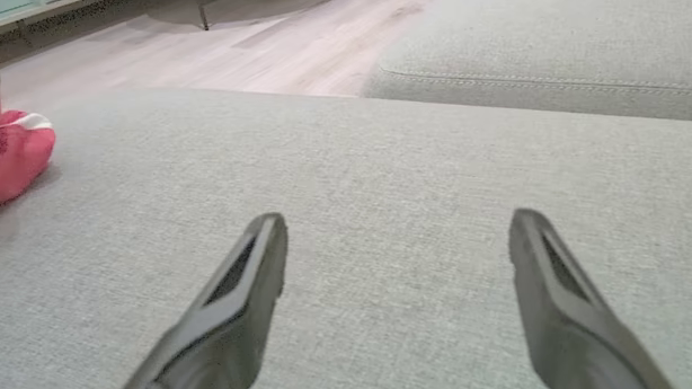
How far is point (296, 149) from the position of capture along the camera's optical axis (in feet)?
1.166

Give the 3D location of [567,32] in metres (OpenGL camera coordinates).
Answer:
(0.230, 0.169, -0.559)

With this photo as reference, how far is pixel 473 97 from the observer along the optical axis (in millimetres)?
553

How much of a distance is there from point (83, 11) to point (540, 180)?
301.0 centimetres

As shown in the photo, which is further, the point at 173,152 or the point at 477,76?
the point at 477,76

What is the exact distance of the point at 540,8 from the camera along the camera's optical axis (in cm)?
61.5

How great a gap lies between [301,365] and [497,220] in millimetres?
112

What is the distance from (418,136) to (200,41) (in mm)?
1910

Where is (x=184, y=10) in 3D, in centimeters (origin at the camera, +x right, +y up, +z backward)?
(-73.2, 83.5, -256.5)

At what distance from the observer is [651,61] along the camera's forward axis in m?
0.495

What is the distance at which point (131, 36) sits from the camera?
2.262 metres

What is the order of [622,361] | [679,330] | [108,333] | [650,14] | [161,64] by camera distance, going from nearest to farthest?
[622,361]
[679,330]
[108,333]
[650,14]
[161,64]

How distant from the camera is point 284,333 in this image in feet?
0.705

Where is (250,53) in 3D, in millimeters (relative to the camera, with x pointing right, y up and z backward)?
(-314, 467, -1863)

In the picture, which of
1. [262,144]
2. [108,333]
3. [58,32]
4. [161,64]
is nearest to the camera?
[108,333]

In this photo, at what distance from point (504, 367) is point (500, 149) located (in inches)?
6.46

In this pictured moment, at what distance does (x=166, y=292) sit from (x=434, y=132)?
19.2 cm

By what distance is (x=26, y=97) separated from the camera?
1764mm

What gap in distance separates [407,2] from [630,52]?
1.838 metres

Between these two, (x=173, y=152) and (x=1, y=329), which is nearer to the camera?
(x=1, y=329)

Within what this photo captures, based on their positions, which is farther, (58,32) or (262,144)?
(58,32)

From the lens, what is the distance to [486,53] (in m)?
0.565

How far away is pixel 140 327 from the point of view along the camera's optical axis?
0.765ft
